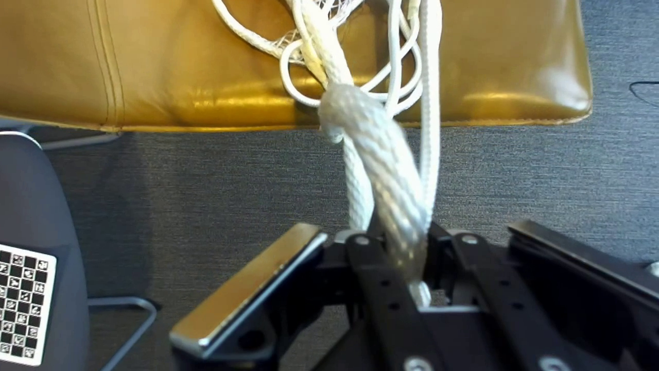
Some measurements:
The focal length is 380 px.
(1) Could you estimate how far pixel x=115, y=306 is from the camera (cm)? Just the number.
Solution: 109.3
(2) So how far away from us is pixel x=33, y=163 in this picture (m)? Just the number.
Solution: 0.624
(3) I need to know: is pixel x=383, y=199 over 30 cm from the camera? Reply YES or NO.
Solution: NO
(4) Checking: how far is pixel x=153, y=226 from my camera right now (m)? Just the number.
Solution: 1.069
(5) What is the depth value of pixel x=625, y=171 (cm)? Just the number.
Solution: 110.8
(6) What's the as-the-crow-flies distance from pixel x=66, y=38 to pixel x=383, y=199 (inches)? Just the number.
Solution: 9.8
